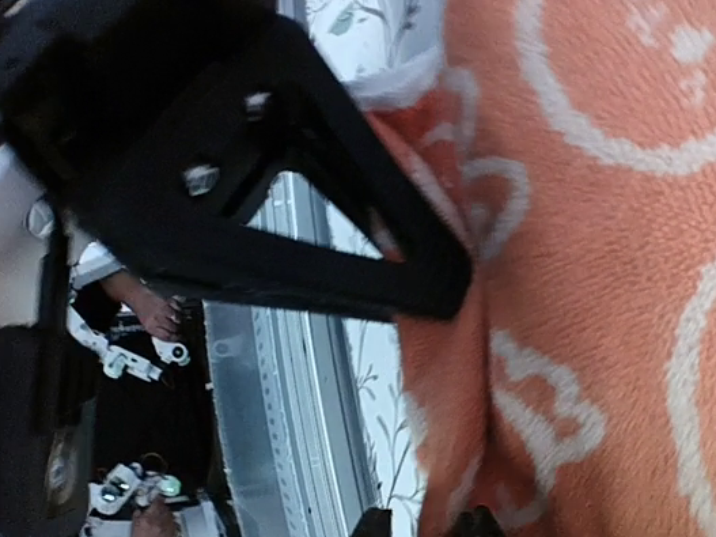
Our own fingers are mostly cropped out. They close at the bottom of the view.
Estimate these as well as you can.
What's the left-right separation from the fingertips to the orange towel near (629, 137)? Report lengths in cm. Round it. Estimate: 4cm right.
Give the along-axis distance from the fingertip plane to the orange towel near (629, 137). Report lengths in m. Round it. 0.02m forward.
